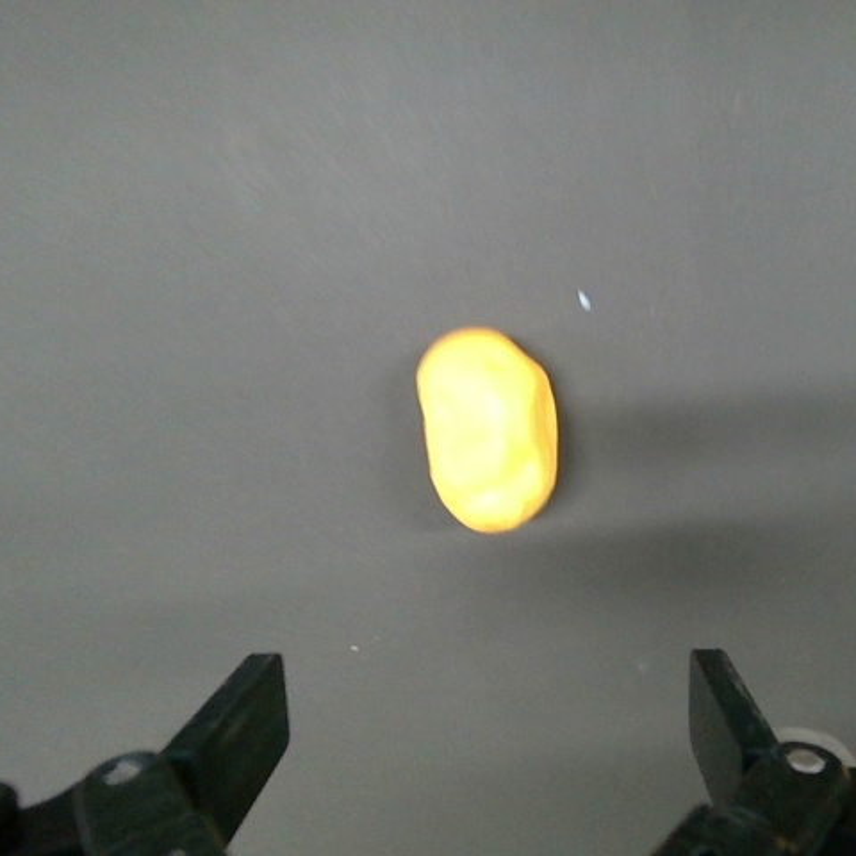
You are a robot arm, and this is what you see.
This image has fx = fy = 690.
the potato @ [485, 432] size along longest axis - 9.4 cm
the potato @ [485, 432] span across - 6.3 cm
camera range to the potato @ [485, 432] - 30.5 cm
